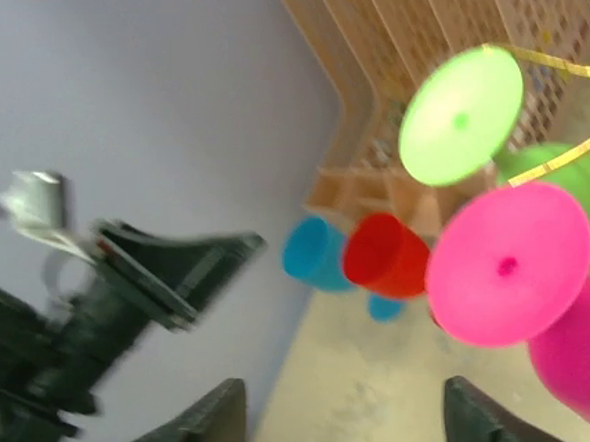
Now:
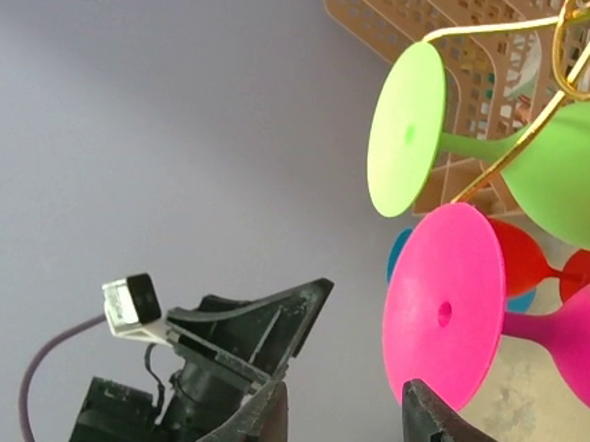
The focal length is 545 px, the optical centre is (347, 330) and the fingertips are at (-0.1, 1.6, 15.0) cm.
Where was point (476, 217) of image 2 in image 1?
[562, 197]
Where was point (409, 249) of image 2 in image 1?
[473, 210]
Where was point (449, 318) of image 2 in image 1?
[513, 271]
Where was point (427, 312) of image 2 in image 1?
[486, 263]
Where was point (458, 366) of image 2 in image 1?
[527, 308]
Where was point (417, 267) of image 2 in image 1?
[478, 225]
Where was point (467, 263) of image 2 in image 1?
[545, 230]
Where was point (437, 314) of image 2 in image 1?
[497, 266]
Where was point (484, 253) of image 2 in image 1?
[568, 223]
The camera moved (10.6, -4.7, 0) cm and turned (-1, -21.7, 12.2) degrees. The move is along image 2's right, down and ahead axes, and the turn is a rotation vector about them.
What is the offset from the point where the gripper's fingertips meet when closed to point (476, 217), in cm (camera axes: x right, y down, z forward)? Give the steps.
In image 1: (562, 197)
Lens distortion: small
With the camera's turn undone = (562, 197) rotated by (1, 21.7, -12.2) degrees = (811, 71)
Shift in x = 811 - 476 = 335 px
Pixels from centre = 811 - 347 = 464 px
Depth = (focal length * move right - pixels from centre * move ahead) / shift = (545 * 10.6 - 464 * 0) / 335 = (5777 - 0) / 335 = 5777 / 335 = 17.2 cm
Right of the camera = (x - centre x) * depth / focal length = (476 - 347) * 17.2 / 545 = 4.1 cm
Down from the camera = (y - centre y) * depth / focal length = (217 - 330) * 17.2 / 545 = -3.6 cm
Offset = (right, down, depth) - fingertips = (4.1, -3.6, 17.2) - (-0.1, 1.6, 15.0) = (4.2, -5.2, 2.2) cm
Would the fingertips close on that exact spot? no
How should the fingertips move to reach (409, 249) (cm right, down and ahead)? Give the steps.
In image 1: (473, 210)
Lens distortion: small
With the camera's turn undone = (473, 210) rotated by (1, 21.7, -12.2) degrees = (686, 125)
Shift in x = 686 - 409 = 277 px
Pixels from centre = 686 - 347 = 339 px
Depth = (focal length * move right - pixels from centre * move ahead) / shift = (545 * 10.6 - 339 * 0) / 277 = (5777 - 0) / 277 = 5777 / 277 = 20.9 cm
Right of the camera = (x - centre x) * depth / focal length = (409 - 347) * 20.9 / 545 = 2.4 cm
Down from the camera = (y - centre y) * depth / focal length = (249 - 330) * 20.9 / 545 = -3.1 cm
Offset = (right, down, depth) - fingertips = (2.4, -3.1, 20.9) - (-0.1, 1.6, 15.0) = (2.5, -4.7, 5.9) cm
Would the fingertips close on that exact spot? no
